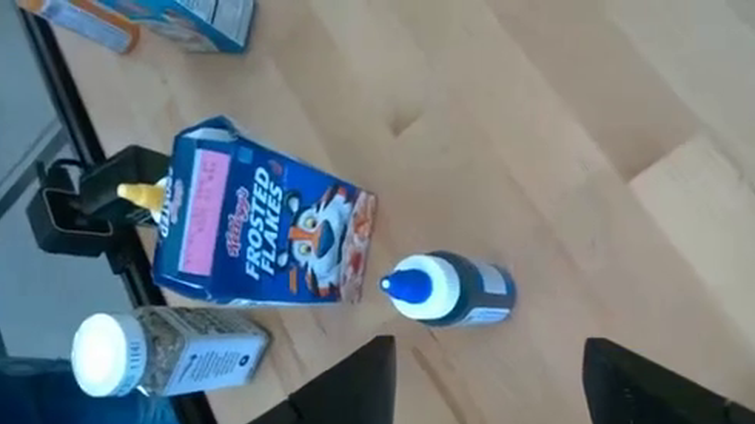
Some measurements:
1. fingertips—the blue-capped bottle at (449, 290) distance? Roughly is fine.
10 centimetres.
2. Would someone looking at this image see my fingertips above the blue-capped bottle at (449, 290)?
No.
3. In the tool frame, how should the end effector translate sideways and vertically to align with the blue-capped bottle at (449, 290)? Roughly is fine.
1 centimetre left and 2 centimetres down.
